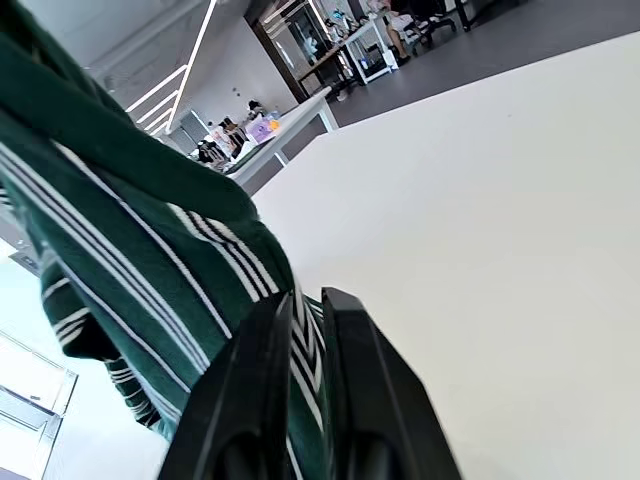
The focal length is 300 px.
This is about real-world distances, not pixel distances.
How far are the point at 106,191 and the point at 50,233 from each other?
0.082ft

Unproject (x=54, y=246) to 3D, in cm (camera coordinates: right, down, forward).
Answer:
(-8.4, -0.5, 9.7)

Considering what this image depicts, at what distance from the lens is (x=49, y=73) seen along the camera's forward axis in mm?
81

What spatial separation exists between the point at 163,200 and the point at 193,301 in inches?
1.36

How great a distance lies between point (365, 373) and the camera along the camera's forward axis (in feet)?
0.20

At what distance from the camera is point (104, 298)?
103mm

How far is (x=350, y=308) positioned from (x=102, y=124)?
88mm

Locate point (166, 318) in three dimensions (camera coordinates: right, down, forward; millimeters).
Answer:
(-53, 20, 106)

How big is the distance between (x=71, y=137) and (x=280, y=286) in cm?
7.5

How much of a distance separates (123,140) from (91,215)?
0.02 m

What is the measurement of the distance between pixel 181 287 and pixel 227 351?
0.138 ft

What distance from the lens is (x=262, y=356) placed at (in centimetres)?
6.8

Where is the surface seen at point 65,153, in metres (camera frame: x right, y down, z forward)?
(-0.071, -0.030, 0.085)

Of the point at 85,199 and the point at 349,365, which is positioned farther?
the point at 85,199

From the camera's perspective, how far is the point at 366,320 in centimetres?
7.6

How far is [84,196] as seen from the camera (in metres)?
0.09

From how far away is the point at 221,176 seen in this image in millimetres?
107

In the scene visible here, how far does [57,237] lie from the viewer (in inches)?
3.74

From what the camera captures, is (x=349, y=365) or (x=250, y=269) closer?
(x=349, y=365)

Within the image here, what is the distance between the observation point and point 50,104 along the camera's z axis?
81 millimetres
